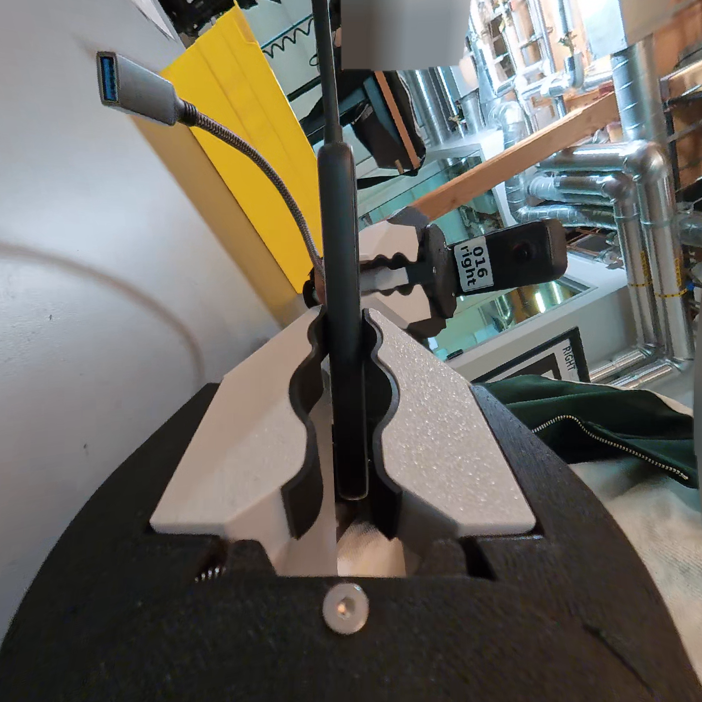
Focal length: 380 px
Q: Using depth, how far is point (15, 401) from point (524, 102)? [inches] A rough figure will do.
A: Roughly 184 in
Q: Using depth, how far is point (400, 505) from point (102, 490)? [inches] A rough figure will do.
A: Roughly 2 in
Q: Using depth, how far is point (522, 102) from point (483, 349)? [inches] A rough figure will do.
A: Roughly 98 in
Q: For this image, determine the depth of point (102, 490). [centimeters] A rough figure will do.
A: Roughly 7 cm
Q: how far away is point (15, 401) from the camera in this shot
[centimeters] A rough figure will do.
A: Roughly 10 cm
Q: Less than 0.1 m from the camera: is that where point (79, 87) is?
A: No
